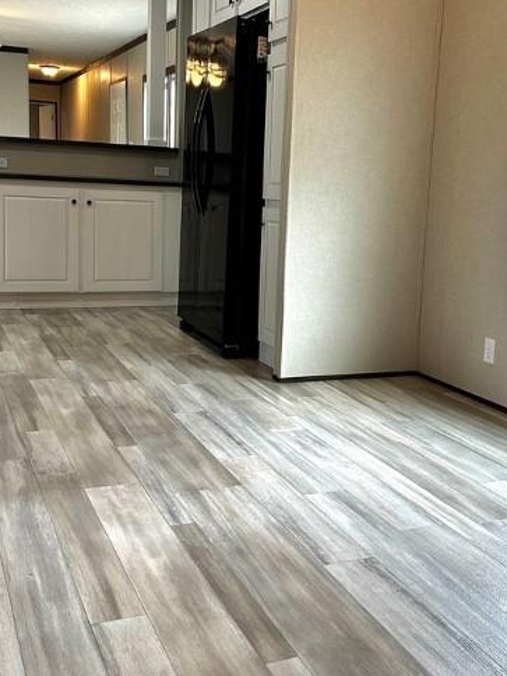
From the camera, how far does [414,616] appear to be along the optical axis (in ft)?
5.47

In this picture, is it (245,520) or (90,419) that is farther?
(90,419)

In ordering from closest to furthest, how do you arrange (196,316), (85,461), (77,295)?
(85,461) < (196,316) < (77,295)

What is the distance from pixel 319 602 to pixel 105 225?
3.92 metres

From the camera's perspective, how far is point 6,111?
9.82m

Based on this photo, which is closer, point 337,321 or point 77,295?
point 337,321

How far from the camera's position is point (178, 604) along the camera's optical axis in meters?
1.68

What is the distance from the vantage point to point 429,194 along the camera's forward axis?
12.0 ft

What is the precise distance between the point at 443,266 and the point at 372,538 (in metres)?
1.87

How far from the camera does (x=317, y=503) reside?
2.24 metres

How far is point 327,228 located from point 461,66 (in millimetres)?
963

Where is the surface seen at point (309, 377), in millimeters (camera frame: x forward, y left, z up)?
(3642, -272, -191)

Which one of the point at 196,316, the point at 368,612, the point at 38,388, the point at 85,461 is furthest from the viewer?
the point at 196,316

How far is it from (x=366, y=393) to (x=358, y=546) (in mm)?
1537

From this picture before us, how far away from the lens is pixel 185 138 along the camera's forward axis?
464 centimetres

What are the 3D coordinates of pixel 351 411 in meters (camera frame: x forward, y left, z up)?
(3.18, -0.42, -0.31)

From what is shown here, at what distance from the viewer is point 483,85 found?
3.23 metres

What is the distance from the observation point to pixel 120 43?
8.89 meters

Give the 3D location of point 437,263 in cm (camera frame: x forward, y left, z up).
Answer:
(361, -90, 37)

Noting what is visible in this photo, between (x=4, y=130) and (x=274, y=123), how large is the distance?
737cm

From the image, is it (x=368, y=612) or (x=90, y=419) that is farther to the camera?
(x=90, y=419)

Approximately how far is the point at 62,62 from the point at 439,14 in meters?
8.39

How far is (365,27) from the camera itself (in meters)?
3.36
